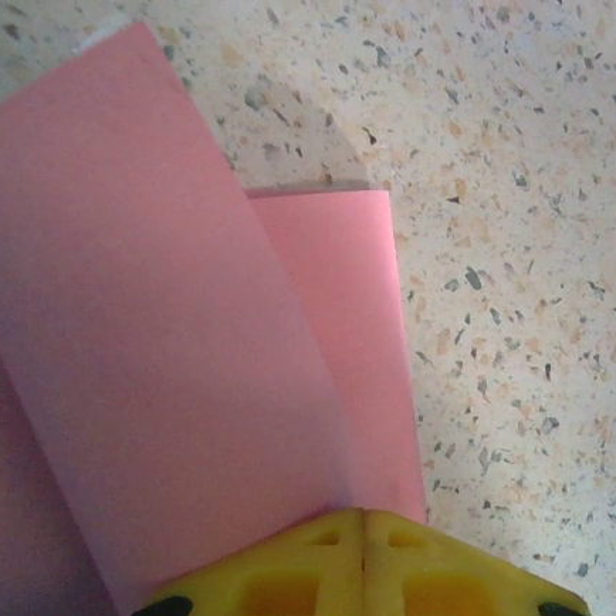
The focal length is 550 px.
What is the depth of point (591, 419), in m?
0.131
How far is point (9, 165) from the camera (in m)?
0.062
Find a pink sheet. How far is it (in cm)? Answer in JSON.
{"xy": [199, 339], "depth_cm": 7.4}
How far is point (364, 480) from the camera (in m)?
0.093
